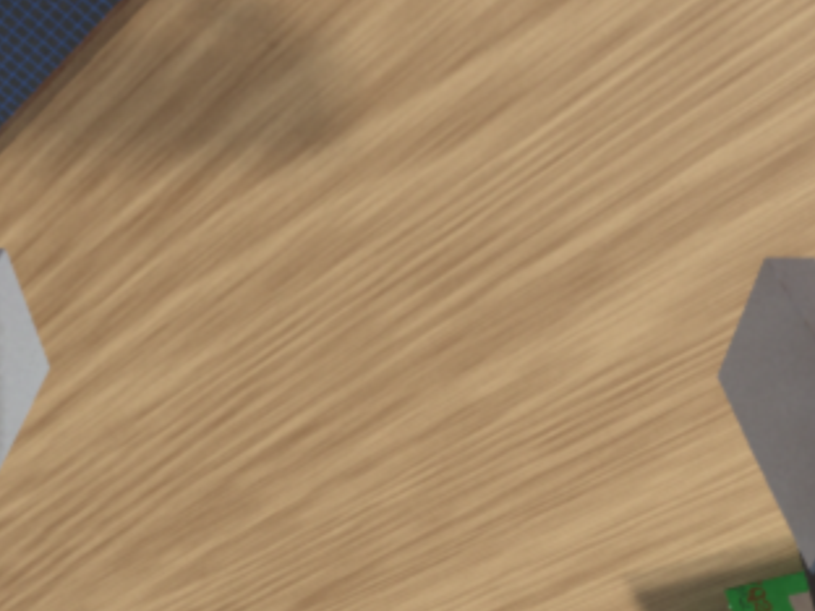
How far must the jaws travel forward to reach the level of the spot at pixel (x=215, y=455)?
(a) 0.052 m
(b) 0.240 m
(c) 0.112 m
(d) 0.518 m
a
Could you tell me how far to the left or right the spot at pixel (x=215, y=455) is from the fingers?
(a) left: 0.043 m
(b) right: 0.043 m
a
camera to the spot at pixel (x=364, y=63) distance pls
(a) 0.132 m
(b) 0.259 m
a
